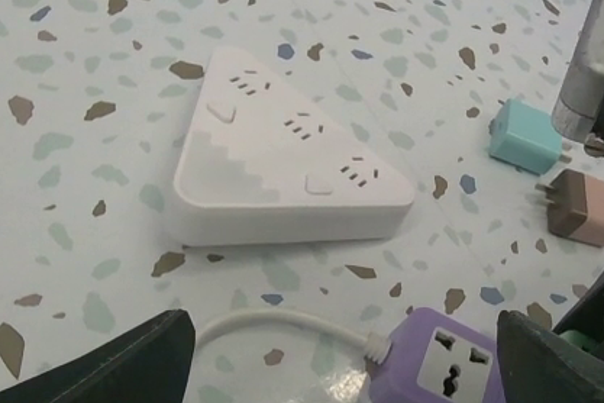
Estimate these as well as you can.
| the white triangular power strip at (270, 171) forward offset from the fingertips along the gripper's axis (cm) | 13 |
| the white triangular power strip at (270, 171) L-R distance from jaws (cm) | 4 to the left |
